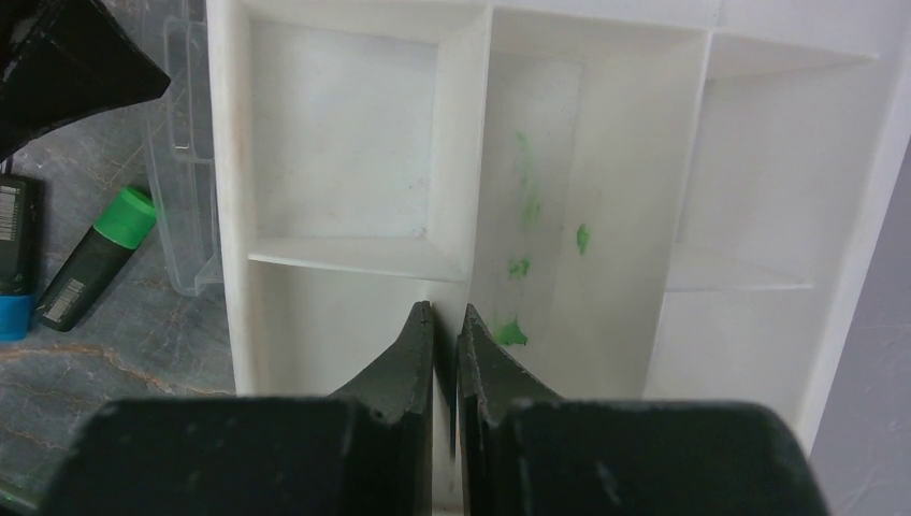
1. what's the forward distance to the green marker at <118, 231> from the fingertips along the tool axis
11.8cm
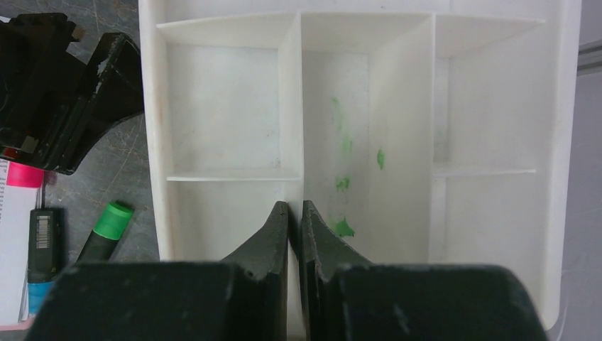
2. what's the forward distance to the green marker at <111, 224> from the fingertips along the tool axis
7.6cm
